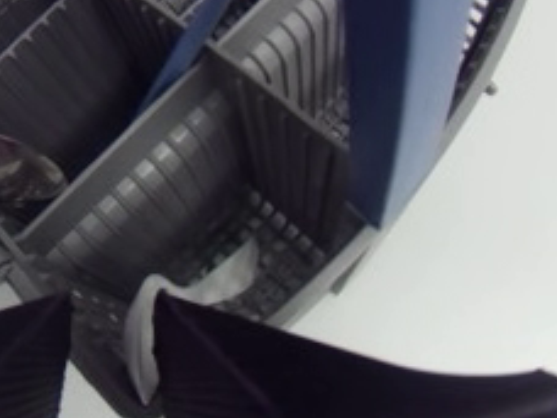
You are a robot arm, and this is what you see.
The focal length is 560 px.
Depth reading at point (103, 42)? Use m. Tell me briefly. 0.177 metres, roughly.
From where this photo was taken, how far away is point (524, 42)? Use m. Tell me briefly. Roughly 0.262 metres from the viewpoint.
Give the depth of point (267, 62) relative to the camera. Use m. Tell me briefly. I'd say 0.160 metres.
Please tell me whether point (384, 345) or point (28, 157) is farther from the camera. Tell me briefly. Point (384, 345) is further away.
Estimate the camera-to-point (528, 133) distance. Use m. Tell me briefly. Maybe 0.249 metres.
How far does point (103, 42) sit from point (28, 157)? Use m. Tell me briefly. ~0.074 metres
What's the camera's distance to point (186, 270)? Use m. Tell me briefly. Somewhere near 0.217 metres.
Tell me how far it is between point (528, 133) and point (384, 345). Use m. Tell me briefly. That's roughly 0.120 metres.
